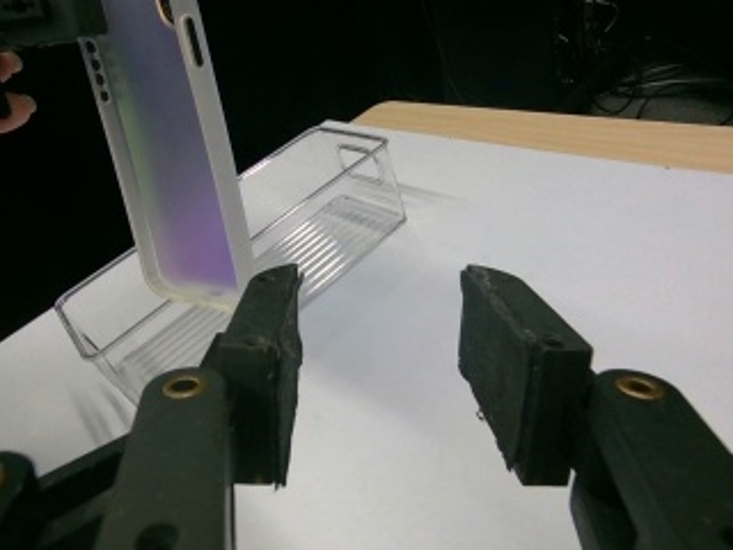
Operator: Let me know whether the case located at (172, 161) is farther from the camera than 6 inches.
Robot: yep
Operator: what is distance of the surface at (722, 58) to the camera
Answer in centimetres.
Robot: 154.4 centimetres
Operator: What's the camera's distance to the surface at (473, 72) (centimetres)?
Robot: 149.9 centimetres
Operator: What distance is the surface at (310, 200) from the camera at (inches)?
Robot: 13.8 inches
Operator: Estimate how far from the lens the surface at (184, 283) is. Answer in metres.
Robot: 0.233 metres
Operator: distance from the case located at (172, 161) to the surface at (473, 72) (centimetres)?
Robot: 146.5 centimetres
